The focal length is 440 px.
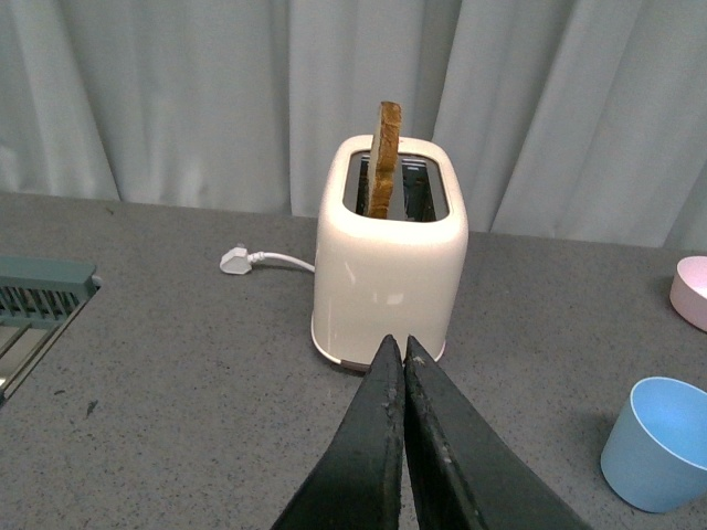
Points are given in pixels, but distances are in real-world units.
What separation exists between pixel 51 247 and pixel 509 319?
0.60m

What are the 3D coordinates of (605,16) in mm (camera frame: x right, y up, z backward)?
(281, 284, -486)

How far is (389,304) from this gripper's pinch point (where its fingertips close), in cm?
27.5

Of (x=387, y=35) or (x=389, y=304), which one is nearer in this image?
(x=389, y=304)

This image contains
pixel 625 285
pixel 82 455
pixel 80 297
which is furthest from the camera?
pixel 625 285

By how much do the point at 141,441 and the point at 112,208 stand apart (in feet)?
1.45

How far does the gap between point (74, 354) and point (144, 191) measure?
1.110 ft

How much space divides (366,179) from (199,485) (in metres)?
0.32

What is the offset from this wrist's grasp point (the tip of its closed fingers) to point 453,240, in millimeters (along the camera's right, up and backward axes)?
(70, 44, -252)

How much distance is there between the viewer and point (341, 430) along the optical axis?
0.229 feet

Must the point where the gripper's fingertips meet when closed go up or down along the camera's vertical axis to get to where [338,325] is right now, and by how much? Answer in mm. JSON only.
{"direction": "down", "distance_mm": 30}

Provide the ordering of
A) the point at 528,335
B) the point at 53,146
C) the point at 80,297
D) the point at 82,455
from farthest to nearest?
the point at 53,146 > the point at 80,297 > the point at 528,335 > the point at 82,455

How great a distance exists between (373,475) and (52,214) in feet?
2.48

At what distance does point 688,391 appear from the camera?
0.34 meters

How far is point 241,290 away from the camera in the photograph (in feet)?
1.74

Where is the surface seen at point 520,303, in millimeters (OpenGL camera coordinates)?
(208, -39, -546)

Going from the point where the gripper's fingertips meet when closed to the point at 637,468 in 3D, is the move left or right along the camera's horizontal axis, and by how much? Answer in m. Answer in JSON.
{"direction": "right", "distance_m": 0.201}

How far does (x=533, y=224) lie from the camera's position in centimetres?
66.0

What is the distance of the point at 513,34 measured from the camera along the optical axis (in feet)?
1.72

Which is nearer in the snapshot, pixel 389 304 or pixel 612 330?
pixel 389 304

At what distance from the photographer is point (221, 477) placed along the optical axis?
347mm

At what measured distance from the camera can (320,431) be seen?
1.261 ft

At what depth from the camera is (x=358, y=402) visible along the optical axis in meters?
0.07

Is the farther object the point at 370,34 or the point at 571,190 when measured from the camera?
the point at 571,190

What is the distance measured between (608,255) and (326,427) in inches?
19.76

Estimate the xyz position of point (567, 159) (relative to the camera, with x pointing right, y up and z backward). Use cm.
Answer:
(28.8, 15.0, -58.9)

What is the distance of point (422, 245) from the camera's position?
1.136ft
